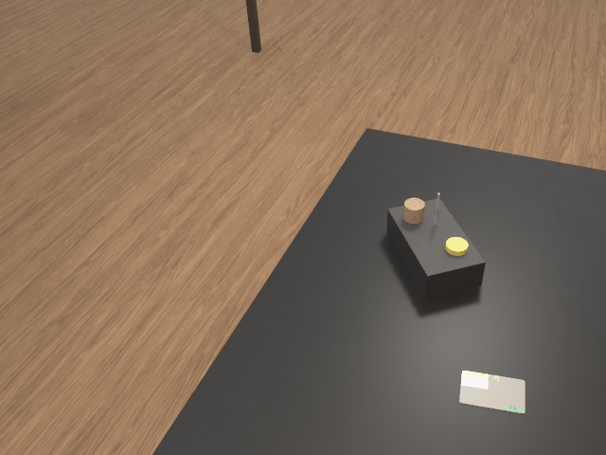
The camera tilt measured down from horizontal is 39 degrees.
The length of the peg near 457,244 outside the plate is 0.9 cm.
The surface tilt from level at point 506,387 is 0 degrees.
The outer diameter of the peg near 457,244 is 3.5 cm.
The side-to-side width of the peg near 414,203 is 3.4 cm.
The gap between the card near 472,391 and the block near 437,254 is 14.2 cm.
